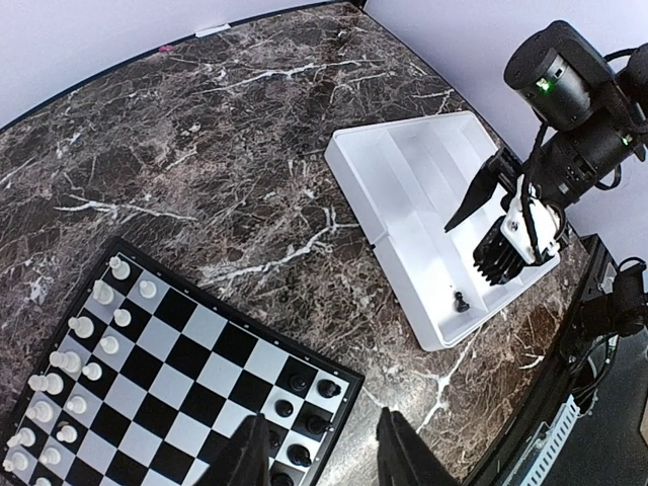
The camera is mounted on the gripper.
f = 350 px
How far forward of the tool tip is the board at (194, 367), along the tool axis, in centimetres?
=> Roughly 15.2 centimetres
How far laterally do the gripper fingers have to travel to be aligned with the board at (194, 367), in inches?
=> 4.3 inches to the left
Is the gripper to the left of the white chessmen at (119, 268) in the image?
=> Nope
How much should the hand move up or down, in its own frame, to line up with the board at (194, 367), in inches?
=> 5.0 inches down
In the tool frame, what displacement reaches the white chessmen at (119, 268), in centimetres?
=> 18.4 centimetres to the left; 5.0 centimetres down; 19.0 centimetres forward
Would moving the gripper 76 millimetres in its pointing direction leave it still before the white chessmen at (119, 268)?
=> Yep
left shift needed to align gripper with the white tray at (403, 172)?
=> Nope
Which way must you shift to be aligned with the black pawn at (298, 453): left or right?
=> Left
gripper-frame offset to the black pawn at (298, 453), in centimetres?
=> 1.8 centimetres to the left; 19.4 centimetres down; 11.1 centimetres forward
